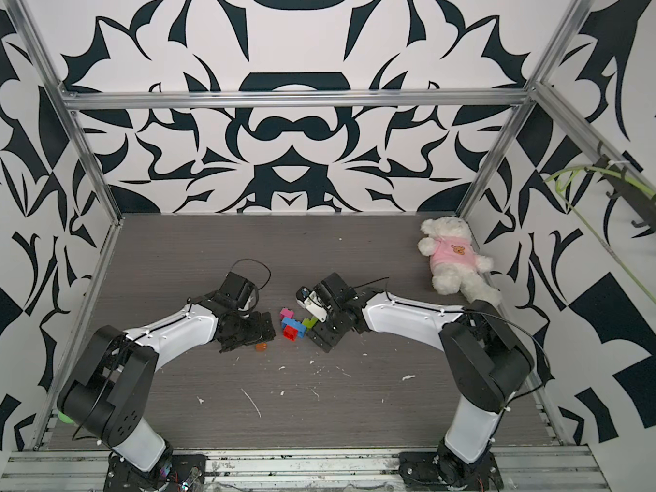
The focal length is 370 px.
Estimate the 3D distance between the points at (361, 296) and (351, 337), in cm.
28.1
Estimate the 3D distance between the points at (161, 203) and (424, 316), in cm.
94.3
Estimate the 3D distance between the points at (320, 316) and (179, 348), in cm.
39.0
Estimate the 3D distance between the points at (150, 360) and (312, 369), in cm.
52.5
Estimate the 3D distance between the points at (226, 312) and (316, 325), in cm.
26.5
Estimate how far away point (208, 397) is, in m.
0.855
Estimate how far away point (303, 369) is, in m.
0.900
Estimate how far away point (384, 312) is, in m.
0.632
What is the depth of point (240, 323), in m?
0.779
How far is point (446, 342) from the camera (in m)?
0.500
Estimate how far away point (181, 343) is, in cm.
56.1
